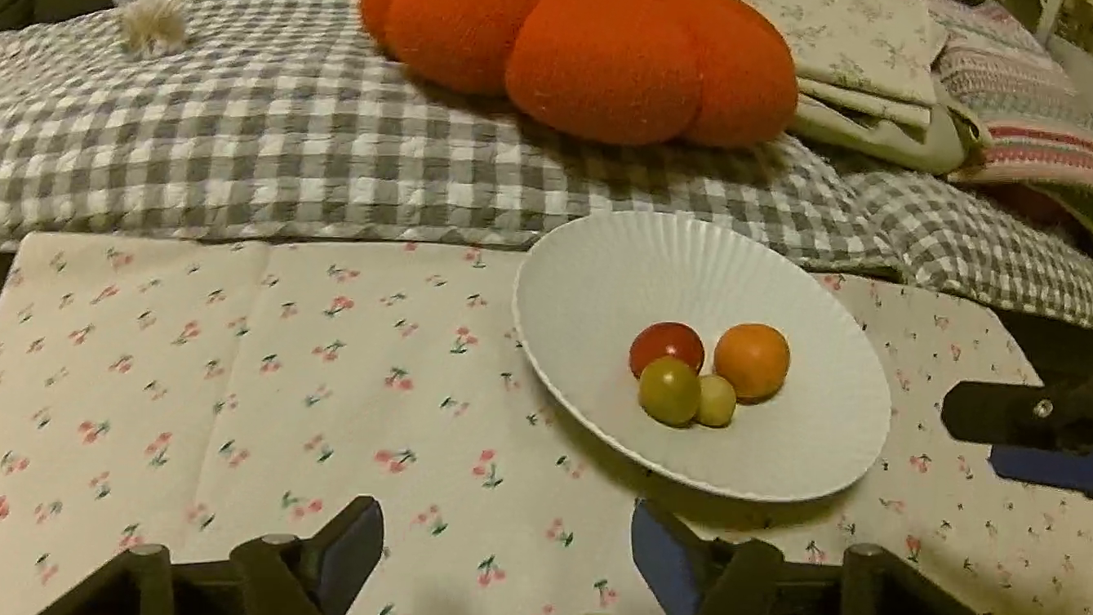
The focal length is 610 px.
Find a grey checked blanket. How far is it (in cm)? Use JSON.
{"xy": [188, 129], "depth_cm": 33.8}
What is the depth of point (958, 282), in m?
0.432
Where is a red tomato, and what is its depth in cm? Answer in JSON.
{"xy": [666, 349], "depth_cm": 29.4}
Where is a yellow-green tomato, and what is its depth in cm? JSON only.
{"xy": [670, 392], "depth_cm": 27.1}
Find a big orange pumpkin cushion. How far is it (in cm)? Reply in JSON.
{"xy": [582, 39], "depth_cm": 33.3}
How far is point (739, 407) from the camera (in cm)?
31.5
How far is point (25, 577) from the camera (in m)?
0.185
